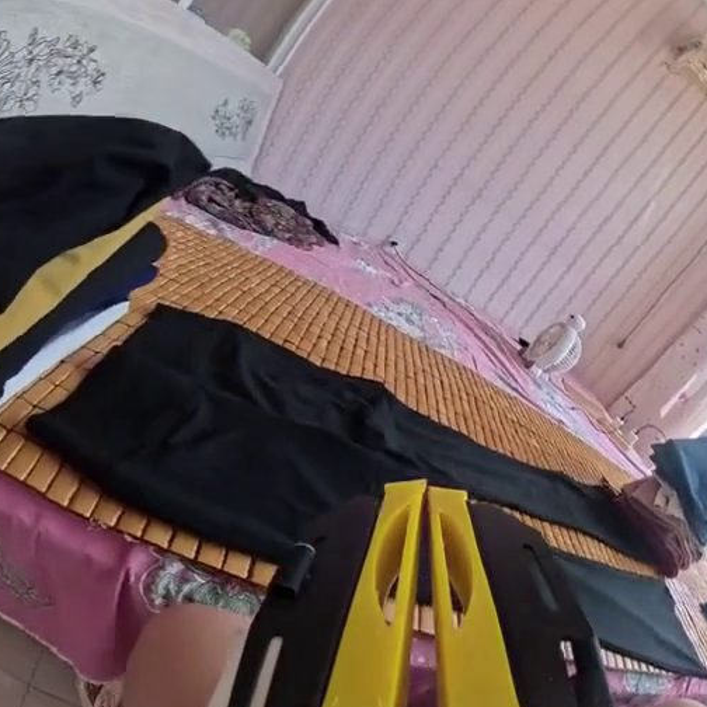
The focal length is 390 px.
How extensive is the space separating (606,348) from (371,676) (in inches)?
113.75

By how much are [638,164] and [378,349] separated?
222.9 cm

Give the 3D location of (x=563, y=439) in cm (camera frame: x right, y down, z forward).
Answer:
(66.8, 24.8, 112.2)

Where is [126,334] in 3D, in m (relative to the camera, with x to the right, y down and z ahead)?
(-0.332, -0.047, 0.552)

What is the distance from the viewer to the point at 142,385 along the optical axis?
454 millimetres

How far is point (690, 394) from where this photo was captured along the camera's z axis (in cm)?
187.7

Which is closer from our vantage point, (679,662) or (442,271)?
(679,662)

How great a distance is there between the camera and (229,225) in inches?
50.66

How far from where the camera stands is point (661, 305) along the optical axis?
7.212 feet

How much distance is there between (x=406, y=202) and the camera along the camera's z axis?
225.0 centimetres

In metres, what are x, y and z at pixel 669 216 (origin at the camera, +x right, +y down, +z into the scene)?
(1.886, -1.041, 1.988)

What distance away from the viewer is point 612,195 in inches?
79.96

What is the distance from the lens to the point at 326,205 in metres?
2.294

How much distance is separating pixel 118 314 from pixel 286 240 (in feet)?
3.041

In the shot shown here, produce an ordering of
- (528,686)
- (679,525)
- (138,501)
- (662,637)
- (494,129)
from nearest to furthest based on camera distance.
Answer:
(528,686) < (138,501) < (662,637) < (679,525) < (494,129)

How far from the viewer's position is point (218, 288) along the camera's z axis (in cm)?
82.9

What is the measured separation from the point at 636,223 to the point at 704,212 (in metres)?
0.545

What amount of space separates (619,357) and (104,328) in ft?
9.385

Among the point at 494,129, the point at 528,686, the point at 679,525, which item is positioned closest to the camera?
the point at 528,686

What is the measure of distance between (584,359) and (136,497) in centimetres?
274.4

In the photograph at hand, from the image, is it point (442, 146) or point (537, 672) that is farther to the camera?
point (442, 146)

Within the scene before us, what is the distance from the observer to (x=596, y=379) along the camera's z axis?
2468mm

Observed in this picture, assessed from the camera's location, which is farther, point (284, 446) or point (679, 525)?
point (679, 525)
